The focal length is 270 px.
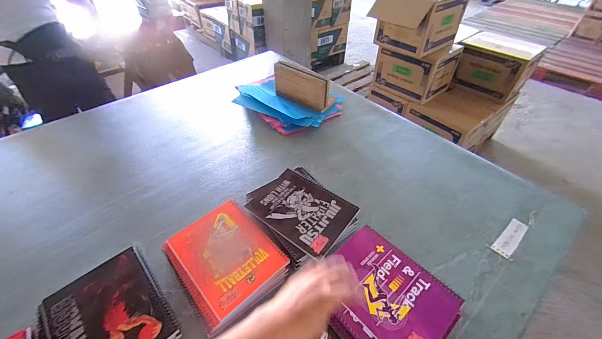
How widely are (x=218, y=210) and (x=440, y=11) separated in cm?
172.0

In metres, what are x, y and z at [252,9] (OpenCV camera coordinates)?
(-0.459, -1.511, 2.540)

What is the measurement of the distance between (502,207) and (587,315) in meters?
1.141

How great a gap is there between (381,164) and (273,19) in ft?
7.031

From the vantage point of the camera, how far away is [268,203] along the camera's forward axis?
575mm

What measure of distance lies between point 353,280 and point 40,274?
0.618m

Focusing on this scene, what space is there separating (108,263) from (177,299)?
146 millimetres

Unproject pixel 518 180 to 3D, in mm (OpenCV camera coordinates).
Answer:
(537, 28, 663)

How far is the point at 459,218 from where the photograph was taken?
0.600 m

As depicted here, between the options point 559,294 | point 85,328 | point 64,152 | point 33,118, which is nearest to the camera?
point 85,328

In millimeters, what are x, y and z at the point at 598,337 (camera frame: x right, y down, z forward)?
(1314, 741, 1185)

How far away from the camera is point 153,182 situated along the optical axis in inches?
27.71

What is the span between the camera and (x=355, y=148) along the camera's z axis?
76.6 cm

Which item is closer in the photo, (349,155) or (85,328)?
(85,328)

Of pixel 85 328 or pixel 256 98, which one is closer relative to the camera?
pixel 85 328

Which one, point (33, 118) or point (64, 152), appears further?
point (33, 118)

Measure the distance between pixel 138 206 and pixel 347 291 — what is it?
0.556 meters

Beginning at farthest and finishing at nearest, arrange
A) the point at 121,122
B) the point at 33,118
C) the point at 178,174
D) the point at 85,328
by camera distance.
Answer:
the point at 33,118 > the point at 121,122 > the point at 178,174 > the point at 85,328

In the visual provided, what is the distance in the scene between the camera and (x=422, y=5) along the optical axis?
1.473m

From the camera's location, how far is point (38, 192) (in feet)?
2.299

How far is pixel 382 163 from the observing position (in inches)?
28.66

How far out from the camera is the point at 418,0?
1.478m

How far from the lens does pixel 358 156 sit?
74.4 centimetres
